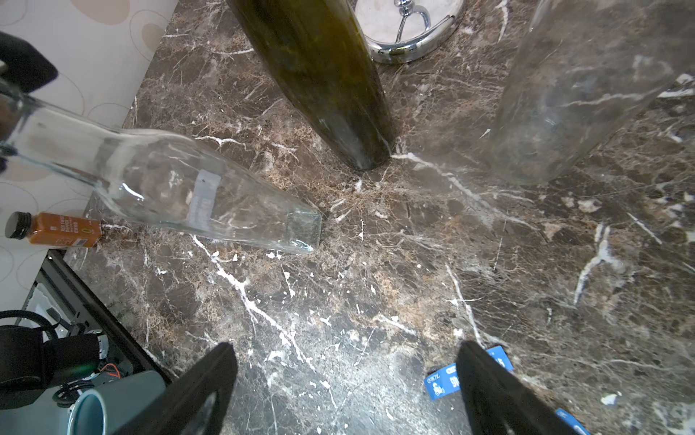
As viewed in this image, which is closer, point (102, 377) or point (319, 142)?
point (319, 142)

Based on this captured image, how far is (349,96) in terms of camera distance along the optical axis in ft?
0.610

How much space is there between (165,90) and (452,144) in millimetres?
567

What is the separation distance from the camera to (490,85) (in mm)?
271

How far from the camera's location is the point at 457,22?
0.961ft

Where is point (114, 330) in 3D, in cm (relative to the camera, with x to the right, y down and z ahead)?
(-39.7, 18.1, 41.5)

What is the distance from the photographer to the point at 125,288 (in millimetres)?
428

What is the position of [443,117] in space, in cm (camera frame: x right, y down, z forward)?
(11.3, -10.7, 28.3)

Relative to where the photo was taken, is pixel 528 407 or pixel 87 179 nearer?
pixel 528 407

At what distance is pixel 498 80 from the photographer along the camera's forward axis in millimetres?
269

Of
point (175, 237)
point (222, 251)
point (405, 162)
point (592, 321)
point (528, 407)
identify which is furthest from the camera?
point (175, 237)

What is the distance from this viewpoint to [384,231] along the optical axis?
28.2 centimetres

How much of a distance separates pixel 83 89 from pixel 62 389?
0.529 m

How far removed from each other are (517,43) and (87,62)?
0.775 meters

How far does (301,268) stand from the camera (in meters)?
0.311

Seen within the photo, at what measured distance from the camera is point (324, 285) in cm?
29.5

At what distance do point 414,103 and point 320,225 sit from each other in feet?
0.598
